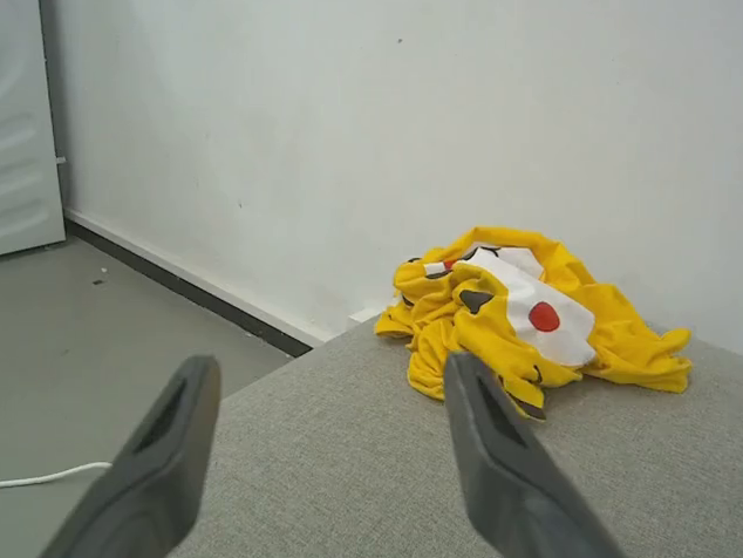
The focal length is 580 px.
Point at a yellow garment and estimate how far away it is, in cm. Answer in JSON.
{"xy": [504, 300], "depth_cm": 38.0}
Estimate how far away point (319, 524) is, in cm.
30.7
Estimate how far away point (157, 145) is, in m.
1.210
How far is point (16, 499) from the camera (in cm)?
75.5
